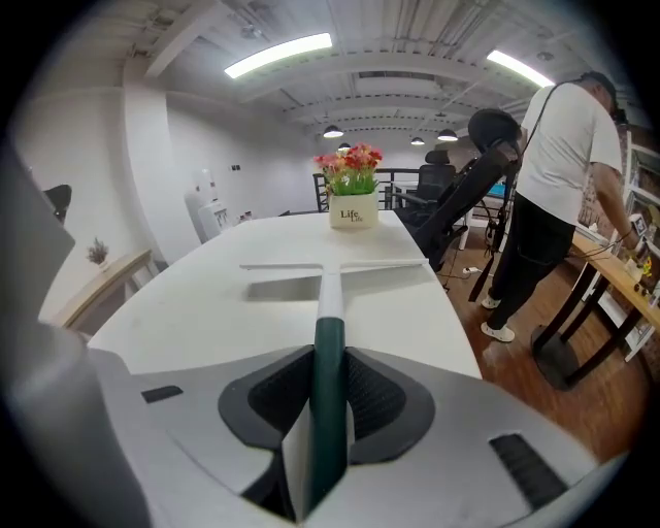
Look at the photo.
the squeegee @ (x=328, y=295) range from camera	13.1 centimeters
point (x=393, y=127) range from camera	369.1 centimeters
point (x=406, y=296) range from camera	17.5 centimeters
